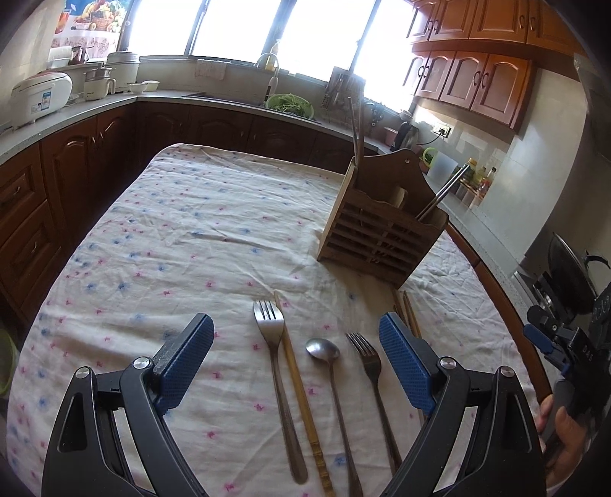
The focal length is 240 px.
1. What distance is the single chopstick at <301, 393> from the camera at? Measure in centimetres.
18.0
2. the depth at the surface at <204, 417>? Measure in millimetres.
140
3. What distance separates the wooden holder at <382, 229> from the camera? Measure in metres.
0.289
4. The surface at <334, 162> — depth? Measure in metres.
1.267
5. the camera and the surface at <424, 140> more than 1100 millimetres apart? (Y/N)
Y
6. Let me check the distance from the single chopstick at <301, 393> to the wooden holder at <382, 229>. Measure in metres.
0.216
